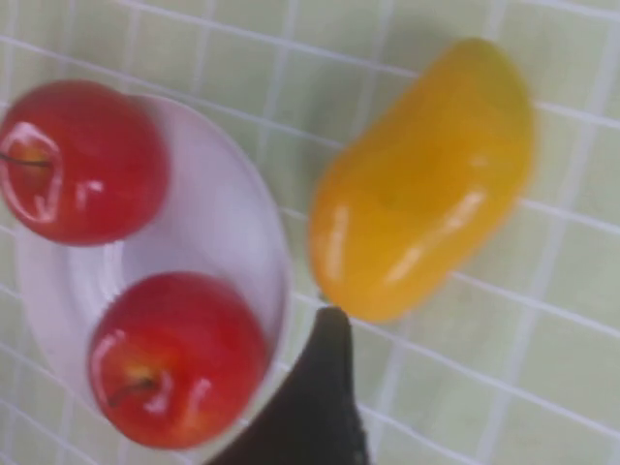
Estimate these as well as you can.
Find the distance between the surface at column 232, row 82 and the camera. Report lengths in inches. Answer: 13.0 inches
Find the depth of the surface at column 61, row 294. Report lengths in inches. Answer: 14.8 inches
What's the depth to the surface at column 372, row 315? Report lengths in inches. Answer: 9.8 inches
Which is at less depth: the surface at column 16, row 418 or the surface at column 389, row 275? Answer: the surface at column 389, row 275
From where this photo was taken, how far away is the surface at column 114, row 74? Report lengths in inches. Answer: 14.3 inches
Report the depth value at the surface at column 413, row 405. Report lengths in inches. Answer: 11.6 inches
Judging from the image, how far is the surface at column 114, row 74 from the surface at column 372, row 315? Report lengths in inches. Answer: 9.0 inches
